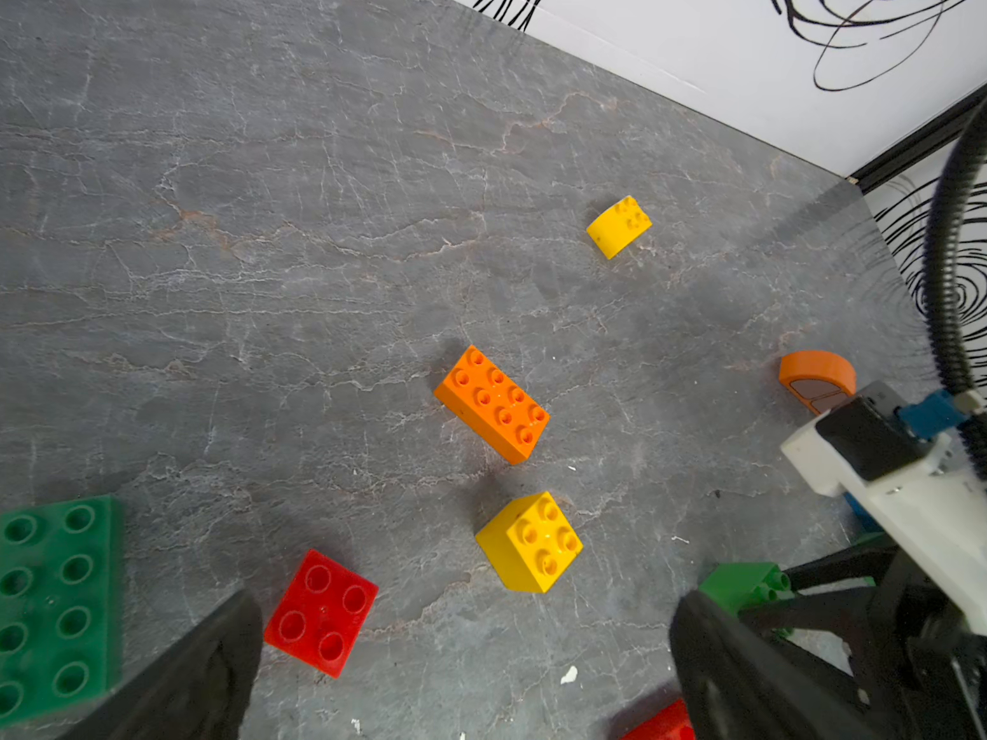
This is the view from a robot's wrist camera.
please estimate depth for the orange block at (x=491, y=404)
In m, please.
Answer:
About 0.24 meters
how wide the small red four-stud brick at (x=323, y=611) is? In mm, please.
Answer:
About 31 millimeters
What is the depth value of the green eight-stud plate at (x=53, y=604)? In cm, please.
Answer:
About 14 centimeters
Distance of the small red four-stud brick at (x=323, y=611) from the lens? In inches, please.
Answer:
About 6 inches
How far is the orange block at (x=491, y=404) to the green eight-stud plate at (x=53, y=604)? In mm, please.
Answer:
About 191 millimeters
